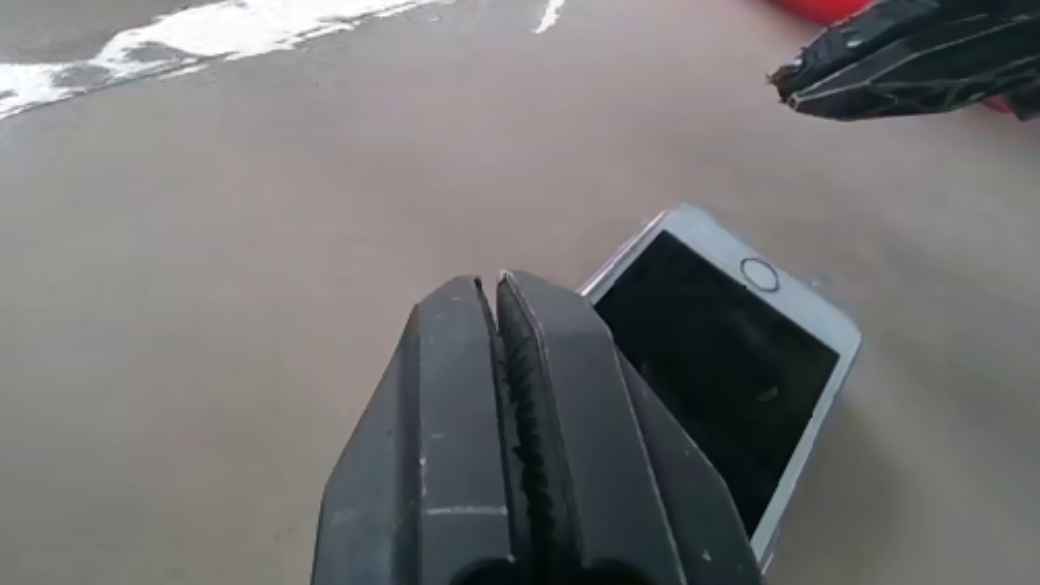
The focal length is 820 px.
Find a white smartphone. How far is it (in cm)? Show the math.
Pixel: (739, 346)
Edge pixels: (659, 217), (811, 451)
Size in the image = √((811 - 659)² + (451 - 217)²) = 279 px
True size ≈ 6.6 cm
Depth = focal length × true size / size in the image = 820 × 6.6 / 279 = 19.4 cm
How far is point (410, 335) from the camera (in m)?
0.080
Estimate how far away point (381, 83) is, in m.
0.244
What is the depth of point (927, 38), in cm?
21.1
